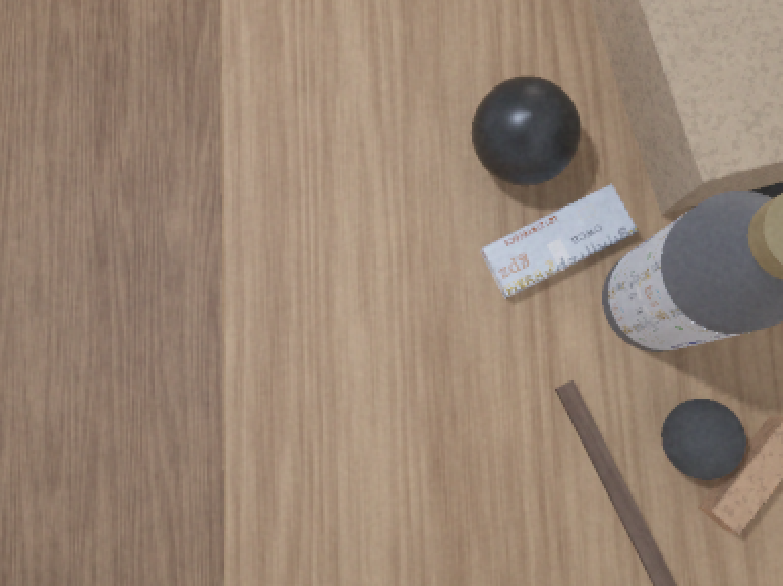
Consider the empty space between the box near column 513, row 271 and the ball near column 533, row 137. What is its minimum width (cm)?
1.7cm
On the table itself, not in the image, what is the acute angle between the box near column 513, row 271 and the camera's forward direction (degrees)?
67 degrees
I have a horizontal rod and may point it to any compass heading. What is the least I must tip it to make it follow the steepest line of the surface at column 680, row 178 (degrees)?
90 degrees
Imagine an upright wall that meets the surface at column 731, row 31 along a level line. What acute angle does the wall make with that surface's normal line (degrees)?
0 degrees
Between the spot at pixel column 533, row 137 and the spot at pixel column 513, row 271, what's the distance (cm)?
7.3cm
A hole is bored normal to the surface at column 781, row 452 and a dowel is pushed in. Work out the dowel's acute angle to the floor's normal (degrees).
0 degrees
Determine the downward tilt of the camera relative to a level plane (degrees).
82 degrees
